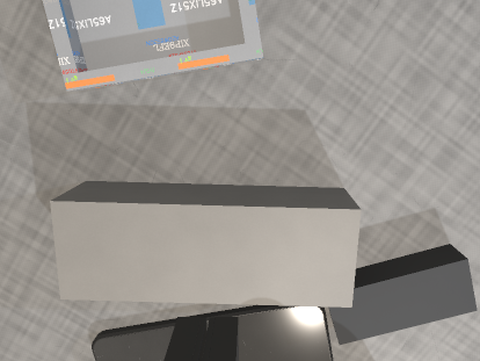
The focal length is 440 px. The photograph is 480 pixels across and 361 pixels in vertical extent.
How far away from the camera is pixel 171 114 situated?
0.24m

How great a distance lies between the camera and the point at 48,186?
25.1 centimetres

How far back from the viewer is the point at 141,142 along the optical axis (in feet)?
0.80

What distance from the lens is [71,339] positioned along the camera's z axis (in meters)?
0.27

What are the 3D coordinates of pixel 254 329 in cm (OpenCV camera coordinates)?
(0.9, 8.9, 25.6)

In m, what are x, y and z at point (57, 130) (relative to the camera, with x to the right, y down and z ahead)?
(-0.100, -0.027, 0.244)

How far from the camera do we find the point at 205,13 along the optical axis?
22.5cm

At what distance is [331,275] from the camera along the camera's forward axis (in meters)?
0.21

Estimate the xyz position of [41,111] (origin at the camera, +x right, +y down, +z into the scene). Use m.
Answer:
(-0.107, -0.037, 0.243)

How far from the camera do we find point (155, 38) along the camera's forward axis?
0.23 metres

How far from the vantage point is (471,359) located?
0.26m

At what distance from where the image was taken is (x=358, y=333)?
238 millimetres
